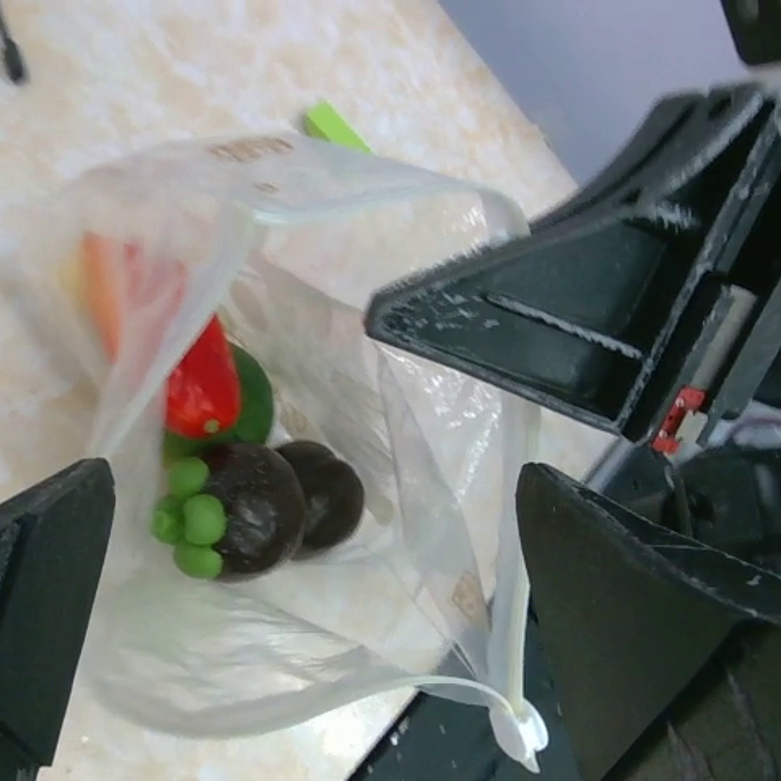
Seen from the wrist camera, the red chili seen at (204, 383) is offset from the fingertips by 0.045 metres left.
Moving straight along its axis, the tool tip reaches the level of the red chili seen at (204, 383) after 0.113 metres.
